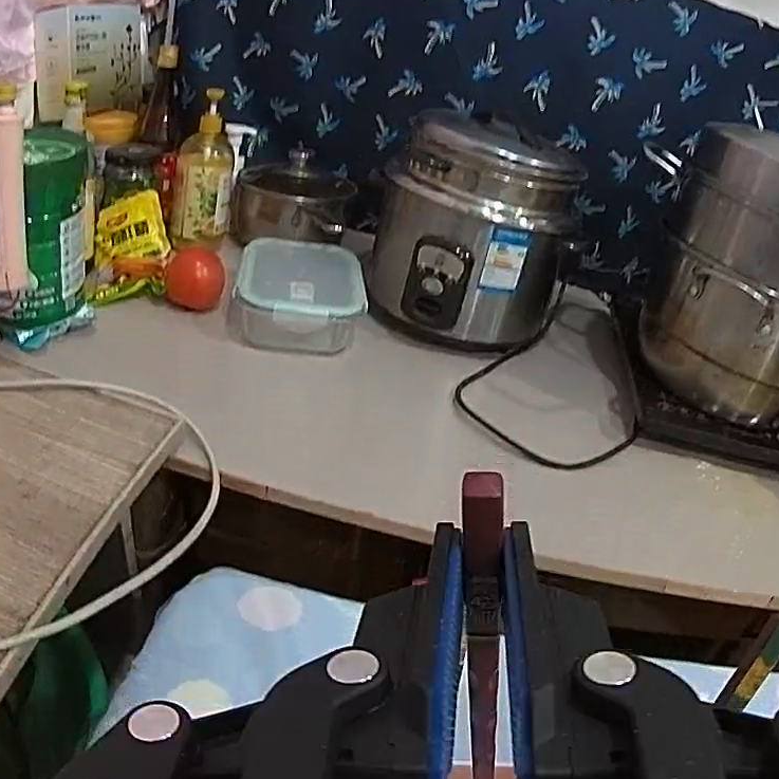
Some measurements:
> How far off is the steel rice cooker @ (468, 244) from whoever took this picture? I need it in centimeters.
It's 72.3cm away.
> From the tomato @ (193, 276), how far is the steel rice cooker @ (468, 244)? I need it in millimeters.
About 323mm apart.
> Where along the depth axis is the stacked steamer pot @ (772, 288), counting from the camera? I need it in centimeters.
Estimated at 64.4cm.
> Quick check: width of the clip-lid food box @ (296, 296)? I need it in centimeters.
Close to 14.9cm.
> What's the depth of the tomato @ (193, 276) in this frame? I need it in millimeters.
It's 701mm away.
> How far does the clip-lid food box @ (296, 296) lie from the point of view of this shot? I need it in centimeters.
Approximately 67.6cm.
